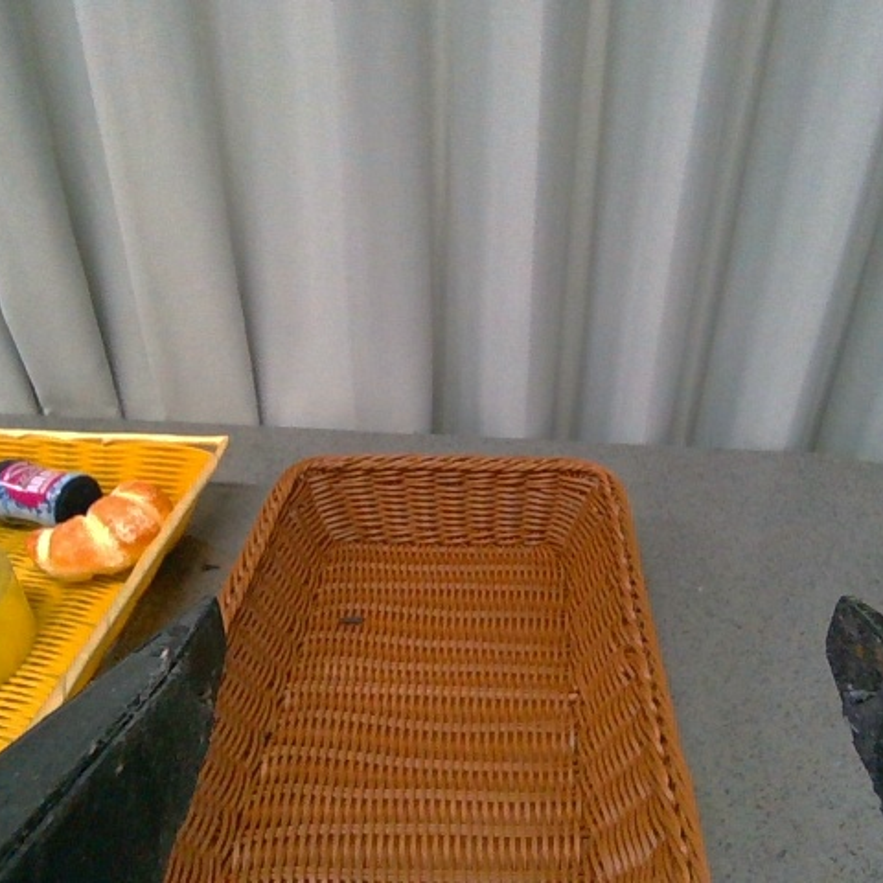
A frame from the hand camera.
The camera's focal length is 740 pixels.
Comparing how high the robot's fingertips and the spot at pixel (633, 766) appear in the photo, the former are higher.
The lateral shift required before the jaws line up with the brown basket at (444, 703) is 0.013 m left.
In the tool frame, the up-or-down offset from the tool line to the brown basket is 0.266 m down.
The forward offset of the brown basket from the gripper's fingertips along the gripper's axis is 0.214 m.
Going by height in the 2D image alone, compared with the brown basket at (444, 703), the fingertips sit higher.
